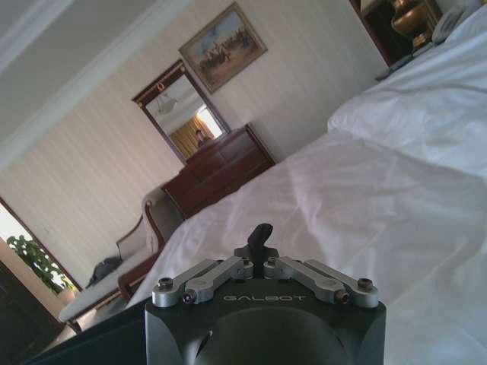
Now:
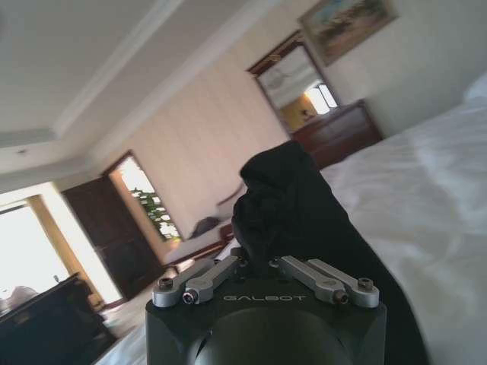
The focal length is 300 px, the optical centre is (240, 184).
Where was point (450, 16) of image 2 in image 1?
[307, 51]
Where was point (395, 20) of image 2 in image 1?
[266, 52]
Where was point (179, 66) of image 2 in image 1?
[53, 96]
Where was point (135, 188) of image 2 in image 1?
[12, 237]
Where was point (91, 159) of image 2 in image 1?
out of view
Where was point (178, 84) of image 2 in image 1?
[53, 116]
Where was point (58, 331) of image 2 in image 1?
out of view
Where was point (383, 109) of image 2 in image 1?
[267, 131]
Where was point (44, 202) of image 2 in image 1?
out of view
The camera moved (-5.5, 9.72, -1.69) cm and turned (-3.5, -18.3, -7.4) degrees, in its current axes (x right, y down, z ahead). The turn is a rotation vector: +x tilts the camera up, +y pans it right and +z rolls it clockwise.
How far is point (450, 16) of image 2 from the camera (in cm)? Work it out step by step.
In image 1: (307, 51)
Lens distortion: small
Corrected for the turn = (307, 51) rotated by (3.5, 18.3, 7.4) degrees = (446, 25)
Disparity in y = 25 - 16 = 9 px, too small to triangulate
Estimated depth ≈ 275.8 cm
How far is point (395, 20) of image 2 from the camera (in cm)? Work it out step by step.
In image 1: (266, 52)
Lens distortion: small
Corrected for the turn = (266, 52) rotated by (3.5, 18.3, 7.4) degrees = (392, 27)
Disparity in y = 27 - 20 = 7 px, too small to triangulate
Estimated depth ≈ 293.7 cm
